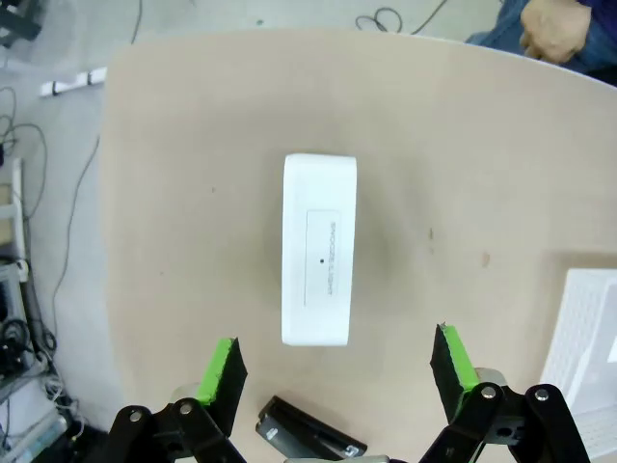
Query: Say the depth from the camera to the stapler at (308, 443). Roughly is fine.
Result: 0.29 metres
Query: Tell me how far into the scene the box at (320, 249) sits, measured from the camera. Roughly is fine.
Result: 0.23 metres
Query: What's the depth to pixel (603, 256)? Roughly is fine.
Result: 0.28 metres
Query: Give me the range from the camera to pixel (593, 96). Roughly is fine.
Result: 0.25 metres
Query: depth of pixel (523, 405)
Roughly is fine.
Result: 0.08 metres
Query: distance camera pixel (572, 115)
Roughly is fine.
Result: 0.26 metres
